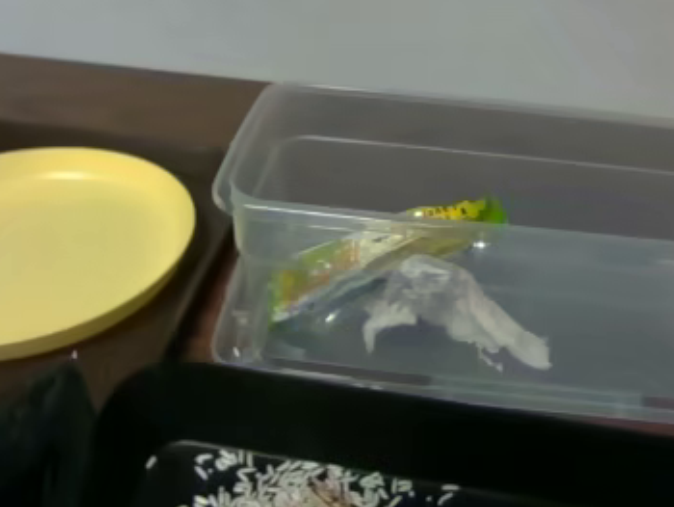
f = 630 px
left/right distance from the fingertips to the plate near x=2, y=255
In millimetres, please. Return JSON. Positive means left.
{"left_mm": 220}
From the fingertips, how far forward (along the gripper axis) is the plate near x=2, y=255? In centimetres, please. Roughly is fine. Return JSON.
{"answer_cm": 23}
